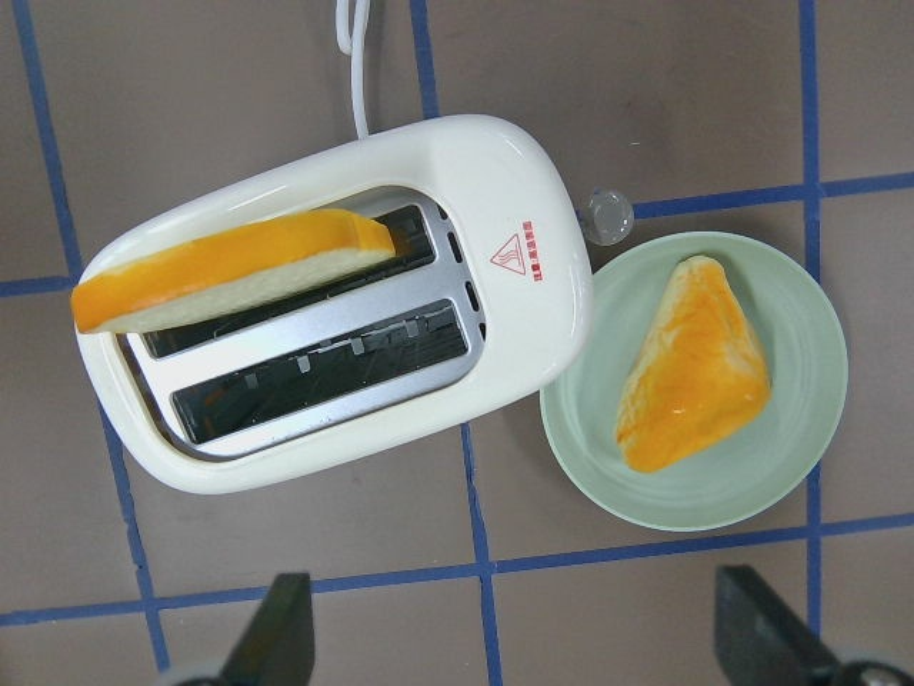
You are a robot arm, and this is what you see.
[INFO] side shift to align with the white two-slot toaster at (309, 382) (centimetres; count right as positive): -8
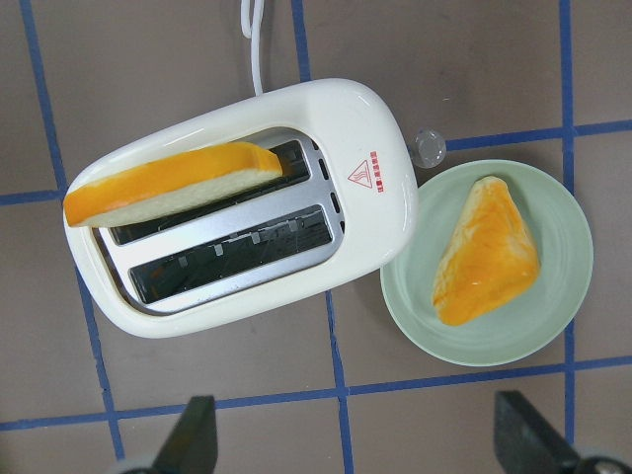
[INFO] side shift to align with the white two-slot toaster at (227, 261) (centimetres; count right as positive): -7
